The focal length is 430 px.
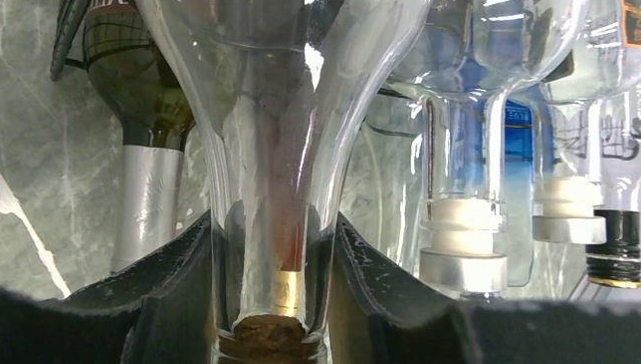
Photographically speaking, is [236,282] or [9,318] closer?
[9,318]

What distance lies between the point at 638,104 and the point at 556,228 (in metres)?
0.109

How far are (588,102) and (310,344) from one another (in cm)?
19.5

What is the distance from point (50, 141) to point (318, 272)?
176mm

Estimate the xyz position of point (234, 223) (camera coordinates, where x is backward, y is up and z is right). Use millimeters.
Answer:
(-120, -12, -24)

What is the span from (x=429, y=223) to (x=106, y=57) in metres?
0.156

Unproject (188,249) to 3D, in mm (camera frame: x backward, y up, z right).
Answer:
(-99, -16, -31)

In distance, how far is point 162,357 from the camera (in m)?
0.070

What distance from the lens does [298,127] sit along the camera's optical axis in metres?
0.116

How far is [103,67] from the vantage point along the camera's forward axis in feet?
0.608

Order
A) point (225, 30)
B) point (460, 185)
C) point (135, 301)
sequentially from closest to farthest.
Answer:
point (135, 301)
point (225, 30)
point (460, 185)

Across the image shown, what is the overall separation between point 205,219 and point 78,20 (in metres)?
0.077

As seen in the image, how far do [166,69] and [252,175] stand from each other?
10.3 centimetres

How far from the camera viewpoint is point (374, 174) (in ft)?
1.203

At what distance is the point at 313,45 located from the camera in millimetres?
112

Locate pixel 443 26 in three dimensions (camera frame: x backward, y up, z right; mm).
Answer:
(-161, 58, 46)

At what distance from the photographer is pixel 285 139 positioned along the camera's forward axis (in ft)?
0.379

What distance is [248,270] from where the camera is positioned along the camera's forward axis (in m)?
0.119

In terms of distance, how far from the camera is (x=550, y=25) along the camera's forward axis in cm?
16.0

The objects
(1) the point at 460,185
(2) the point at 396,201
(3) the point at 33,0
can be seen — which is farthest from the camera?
(2) the point at 396,201

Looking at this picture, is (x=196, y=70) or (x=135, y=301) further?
(x=196, y=70)

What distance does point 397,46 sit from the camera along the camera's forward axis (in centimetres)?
12.9

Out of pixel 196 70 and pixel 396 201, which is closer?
pixel 196 70
